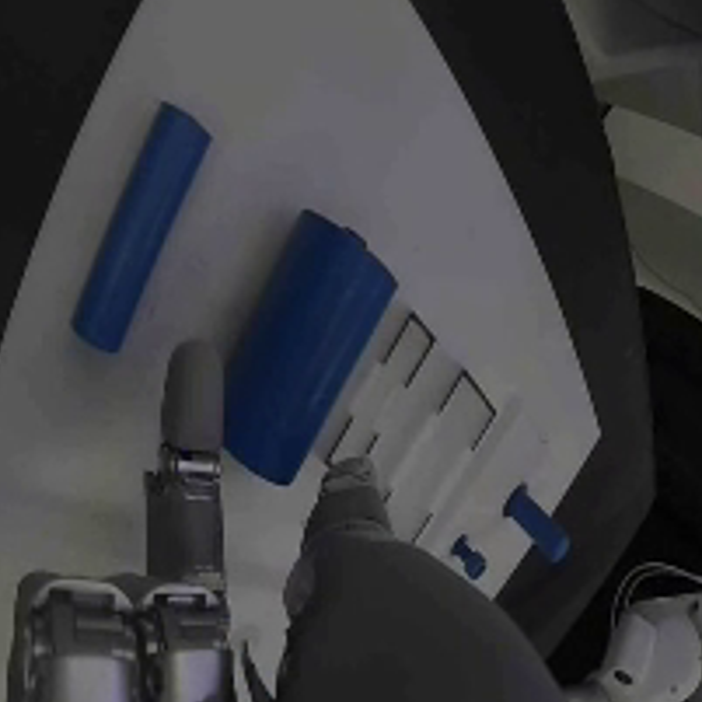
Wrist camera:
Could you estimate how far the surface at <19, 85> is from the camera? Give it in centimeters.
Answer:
About 9.3 centimeters
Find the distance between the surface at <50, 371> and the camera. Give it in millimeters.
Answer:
About 113 millimeters
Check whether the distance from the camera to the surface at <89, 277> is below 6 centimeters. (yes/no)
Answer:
No
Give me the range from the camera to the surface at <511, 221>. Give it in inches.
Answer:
About 8.5 inches
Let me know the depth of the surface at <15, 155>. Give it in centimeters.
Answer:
About 9.7 centimeters
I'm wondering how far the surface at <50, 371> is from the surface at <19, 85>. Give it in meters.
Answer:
About 0.062 meters
